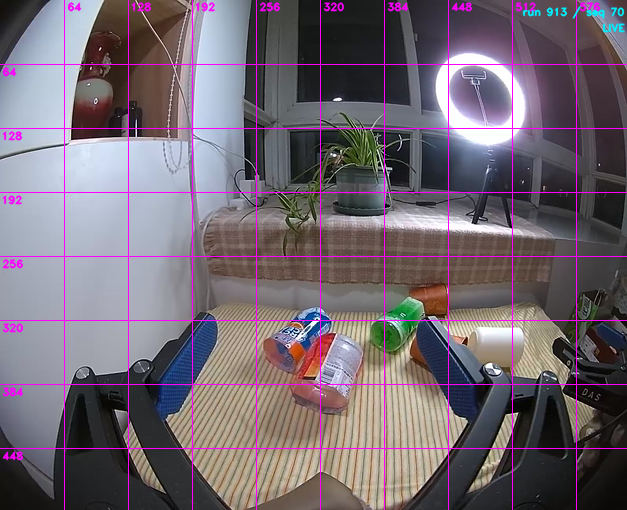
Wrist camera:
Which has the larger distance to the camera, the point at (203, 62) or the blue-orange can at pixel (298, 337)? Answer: The point at (203, 62), by depth.
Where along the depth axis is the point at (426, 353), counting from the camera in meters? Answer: Close to 0.092 m.
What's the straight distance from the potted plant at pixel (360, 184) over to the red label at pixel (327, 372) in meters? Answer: Looks like 0.422 m.
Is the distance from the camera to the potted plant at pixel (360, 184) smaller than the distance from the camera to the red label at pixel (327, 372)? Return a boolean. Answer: False
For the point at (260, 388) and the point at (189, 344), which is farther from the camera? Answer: It's the point at (260, 388).
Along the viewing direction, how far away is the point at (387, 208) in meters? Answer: Maybe 0.613 m.
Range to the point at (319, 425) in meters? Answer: Around 0.257 m.
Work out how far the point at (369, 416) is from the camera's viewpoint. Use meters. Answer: 0.268 m from the camera.
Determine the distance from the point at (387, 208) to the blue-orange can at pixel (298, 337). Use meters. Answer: Estimated: 0.416 m.
